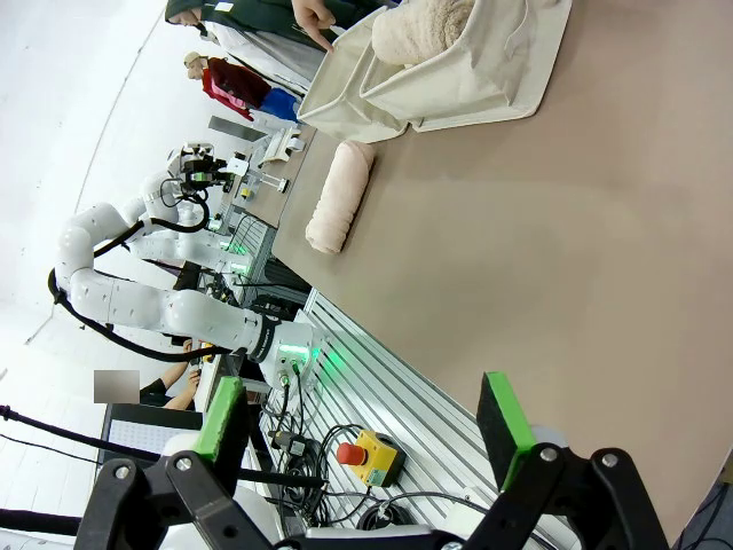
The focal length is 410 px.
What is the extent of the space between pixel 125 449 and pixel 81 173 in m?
4.633

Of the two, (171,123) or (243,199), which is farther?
(171,123)

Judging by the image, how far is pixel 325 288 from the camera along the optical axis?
2.587 feet

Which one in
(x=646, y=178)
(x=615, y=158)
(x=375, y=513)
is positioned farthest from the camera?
(x=375, y=513)

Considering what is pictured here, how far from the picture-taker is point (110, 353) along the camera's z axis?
4.119 metres

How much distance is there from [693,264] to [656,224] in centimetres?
5.0

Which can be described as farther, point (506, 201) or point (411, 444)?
point (411, 444)

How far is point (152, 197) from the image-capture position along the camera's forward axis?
3.616ft

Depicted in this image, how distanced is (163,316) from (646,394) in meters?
0.957

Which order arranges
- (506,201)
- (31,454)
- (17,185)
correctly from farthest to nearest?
(17,185)
(31,454)
(506,201)

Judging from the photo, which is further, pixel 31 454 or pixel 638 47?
pixel 31 454

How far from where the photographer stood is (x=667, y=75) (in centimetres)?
28.6

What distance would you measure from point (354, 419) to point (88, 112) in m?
4.904

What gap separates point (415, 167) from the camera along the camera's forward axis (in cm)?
64.1

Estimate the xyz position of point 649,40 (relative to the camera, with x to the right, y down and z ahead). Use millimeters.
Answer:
(294, -252, 306)

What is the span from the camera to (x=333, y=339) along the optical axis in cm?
100.8

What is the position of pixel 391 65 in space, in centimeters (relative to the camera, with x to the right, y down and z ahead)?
(3.9, -35.7, 61.9)

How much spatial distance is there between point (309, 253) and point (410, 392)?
1.272 ft

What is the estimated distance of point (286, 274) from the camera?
6.942ft

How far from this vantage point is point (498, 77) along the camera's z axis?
406 millimetres

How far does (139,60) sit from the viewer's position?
12.855 ft

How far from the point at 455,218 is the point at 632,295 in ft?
0.876

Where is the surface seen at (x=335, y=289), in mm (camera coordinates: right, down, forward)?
(-58, 11, 753)
